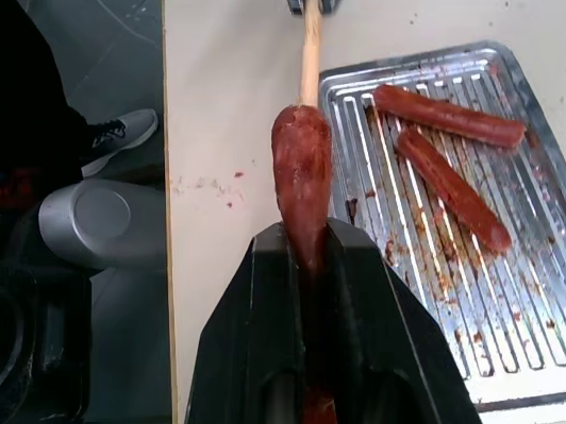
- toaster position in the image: Not in frame
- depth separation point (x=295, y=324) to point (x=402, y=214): 18.7 cm
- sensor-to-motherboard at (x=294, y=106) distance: No motherboard in view
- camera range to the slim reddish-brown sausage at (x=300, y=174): 9.0 cm
